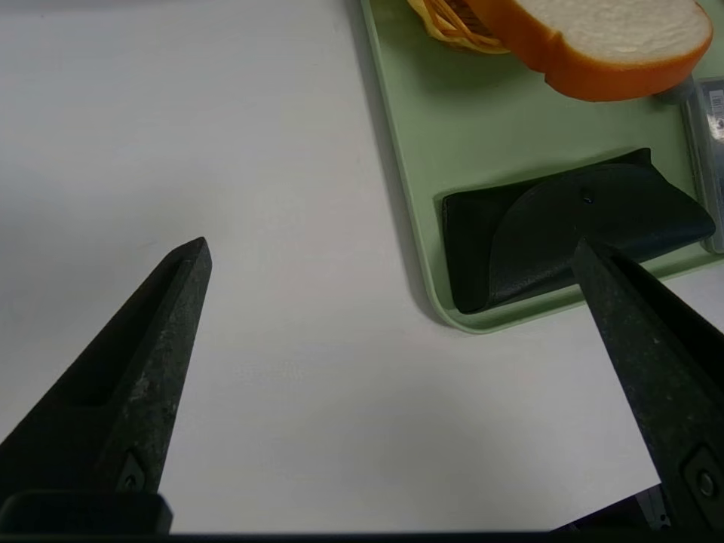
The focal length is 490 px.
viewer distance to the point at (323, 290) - 11 inches.
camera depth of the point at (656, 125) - 14 inches.
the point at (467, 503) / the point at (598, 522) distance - 4 inches.
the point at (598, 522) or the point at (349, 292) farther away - The point at (598, 522).
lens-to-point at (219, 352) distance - 11 inches.
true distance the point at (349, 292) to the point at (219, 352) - 3 inches.
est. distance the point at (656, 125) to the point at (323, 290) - 11 inches.
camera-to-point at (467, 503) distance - 12 inches.
